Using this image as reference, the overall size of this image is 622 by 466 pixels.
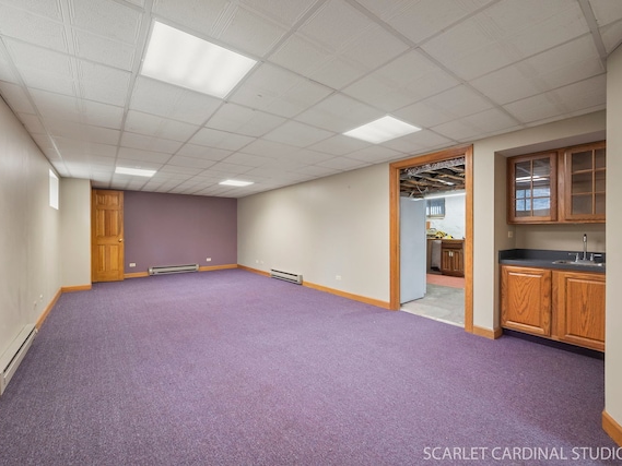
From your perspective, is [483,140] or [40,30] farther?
[483,140]

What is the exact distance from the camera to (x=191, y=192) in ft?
26.9

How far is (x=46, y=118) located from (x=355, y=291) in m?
4.88

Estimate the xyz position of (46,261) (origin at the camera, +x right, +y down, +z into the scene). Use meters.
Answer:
(-4.10, 0.44, 4.29)

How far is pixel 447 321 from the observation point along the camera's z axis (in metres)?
4.21

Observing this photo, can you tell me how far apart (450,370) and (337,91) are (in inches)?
106

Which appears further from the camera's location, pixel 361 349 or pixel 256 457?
pixel 361 349

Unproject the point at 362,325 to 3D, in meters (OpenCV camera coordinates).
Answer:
(0.69, 1.26, 3.95)

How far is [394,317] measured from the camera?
14.3ft

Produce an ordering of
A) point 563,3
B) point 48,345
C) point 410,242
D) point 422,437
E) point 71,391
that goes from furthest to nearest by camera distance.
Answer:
point 410,242, point 48,345, point 71,391, point 422,437, point 563,3

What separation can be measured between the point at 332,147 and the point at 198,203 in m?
6.21

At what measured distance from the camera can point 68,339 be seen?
3.27 metres

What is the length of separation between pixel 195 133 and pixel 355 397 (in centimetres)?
312

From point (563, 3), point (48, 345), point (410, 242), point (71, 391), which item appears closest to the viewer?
point (563, 3)

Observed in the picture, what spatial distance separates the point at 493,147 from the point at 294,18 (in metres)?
3.05

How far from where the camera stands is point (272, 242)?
784 centimetres

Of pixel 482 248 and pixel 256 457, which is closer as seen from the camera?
pixel 256 457

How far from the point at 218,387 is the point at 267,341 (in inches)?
41.4

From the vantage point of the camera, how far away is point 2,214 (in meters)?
2.41

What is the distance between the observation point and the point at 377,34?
5.52 feet

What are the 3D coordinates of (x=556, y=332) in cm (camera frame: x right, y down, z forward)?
(262, 106, 322)

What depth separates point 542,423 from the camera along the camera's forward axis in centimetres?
200

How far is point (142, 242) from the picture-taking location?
7.91 meters
